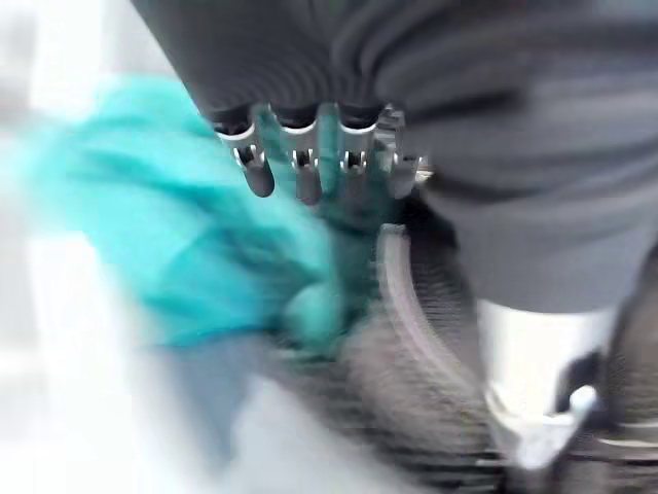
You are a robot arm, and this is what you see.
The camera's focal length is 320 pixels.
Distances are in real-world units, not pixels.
What distance is there between the spot at pixel (371, 442) and the spot at pixel (392, 452)?
Answer: 0.3 inches
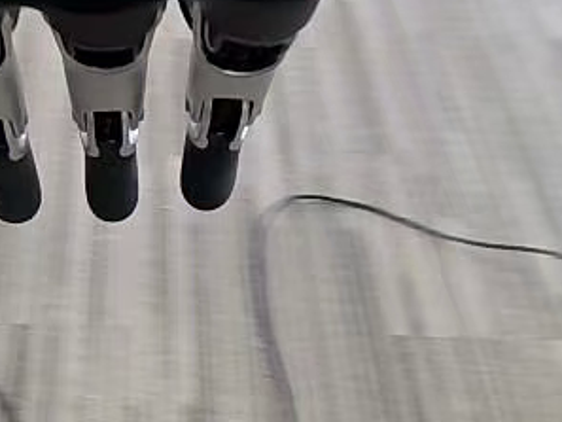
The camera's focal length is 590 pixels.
What distance is there between the spot at pixel (116, 305) and the spot at pixel (356, 180)?
Answer: 14.8 inches
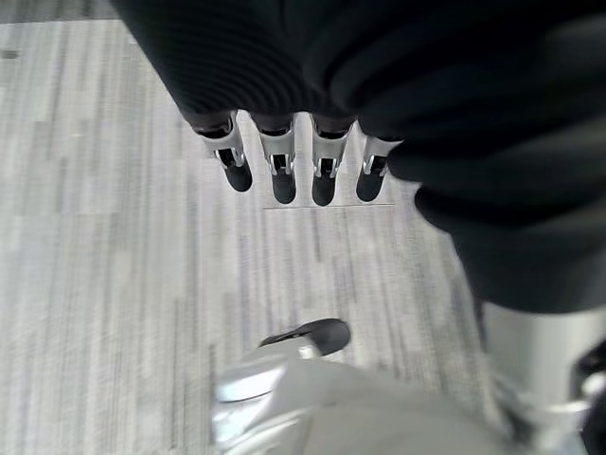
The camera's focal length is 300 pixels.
What distance is there between the spot at pixel (383, 172) and the spot at pixel (245, 262)?
Answer: 18.1 inches
